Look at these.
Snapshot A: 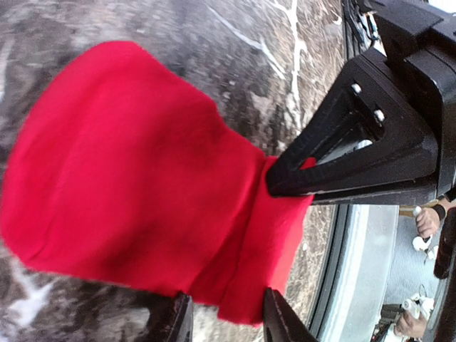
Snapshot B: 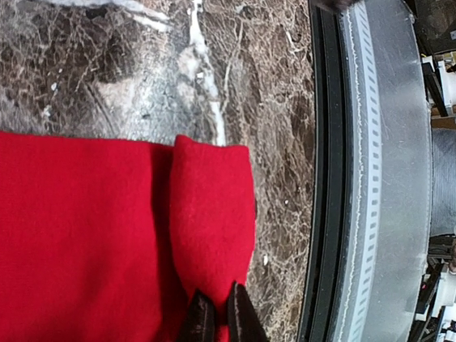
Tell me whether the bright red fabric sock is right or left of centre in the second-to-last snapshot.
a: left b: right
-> a
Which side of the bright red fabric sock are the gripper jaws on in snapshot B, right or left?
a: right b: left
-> a
